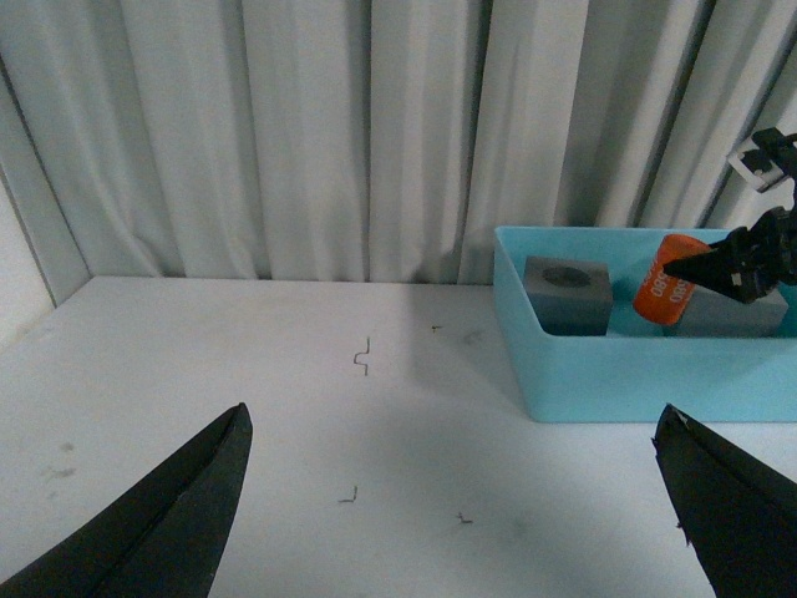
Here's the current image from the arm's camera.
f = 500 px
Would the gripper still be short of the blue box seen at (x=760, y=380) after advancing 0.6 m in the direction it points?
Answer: no
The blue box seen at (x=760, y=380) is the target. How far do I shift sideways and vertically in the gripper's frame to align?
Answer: right: 11.9 in, down: 7.8 in
